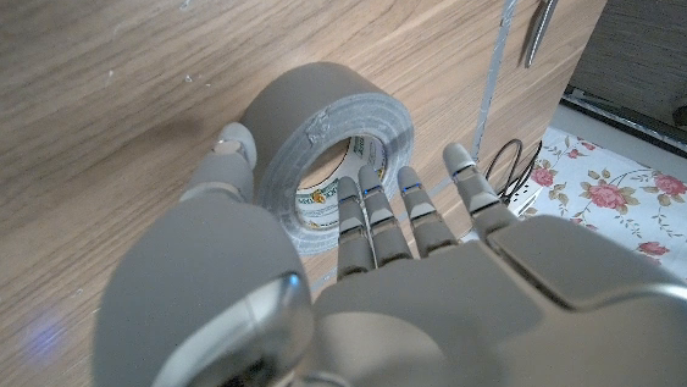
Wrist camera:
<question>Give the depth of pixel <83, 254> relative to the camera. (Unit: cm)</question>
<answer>17</answer>
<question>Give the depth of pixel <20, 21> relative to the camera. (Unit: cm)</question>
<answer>11</answer>
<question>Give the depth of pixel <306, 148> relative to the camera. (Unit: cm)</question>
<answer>15</answer>
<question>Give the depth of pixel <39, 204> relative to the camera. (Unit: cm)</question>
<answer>15</answer>
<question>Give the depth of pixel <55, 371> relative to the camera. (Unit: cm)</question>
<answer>21</answer>
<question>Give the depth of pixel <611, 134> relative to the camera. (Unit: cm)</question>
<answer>164</answer>
